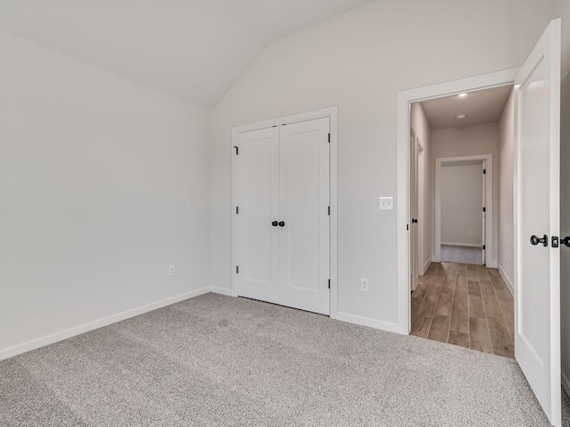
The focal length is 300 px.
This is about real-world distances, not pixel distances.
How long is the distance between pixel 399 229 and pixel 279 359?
1.42 meters

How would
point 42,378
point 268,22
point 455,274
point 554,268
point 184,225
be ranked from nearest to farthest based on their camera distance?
point 554,268 < point 42,378 < point 268,22 < point 184,225 < point 455,274

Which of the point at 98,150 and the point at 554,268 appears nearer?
the point at 554,268

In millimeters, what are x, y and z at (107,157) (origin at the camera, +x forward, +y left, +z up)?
(2766, 1648, 517)

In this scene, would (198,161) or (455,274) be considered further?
(455,274)

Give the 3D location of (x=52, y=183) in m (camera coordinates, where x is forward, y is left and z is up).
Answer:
(2.40, 1.87, 0.24)

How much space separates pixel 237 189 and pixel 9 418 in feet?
8.51

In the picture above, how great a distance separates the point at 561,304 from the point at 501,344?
2.27ft

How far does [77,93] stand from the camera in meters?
2.56

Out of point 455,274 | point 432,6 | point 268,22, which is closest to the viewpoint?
point 432,6

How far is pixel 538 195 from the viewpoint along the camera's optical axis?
5.31 feet

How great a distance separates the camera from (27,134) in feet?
7.43

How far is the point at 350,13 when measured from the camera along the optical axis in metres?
2.79

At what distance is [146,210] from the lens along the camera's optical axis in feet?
10.2

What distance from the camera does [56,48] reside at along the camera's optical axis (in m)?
2.40

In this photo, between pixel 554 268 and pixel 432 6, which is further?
pixel 432 6

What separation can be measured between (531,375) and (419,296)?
196cm

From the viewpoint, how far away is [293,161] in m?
3.15

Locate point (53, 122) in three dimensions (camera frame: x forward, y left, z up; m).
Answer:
(2.41, 1.87, 0.73)

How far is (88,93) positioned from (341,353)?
3038 mm

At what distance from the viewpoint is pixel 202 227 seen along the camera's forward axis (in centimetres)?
375

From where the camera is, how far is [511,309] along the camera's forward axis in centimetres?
317

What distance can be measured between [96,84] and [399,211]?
291 cm
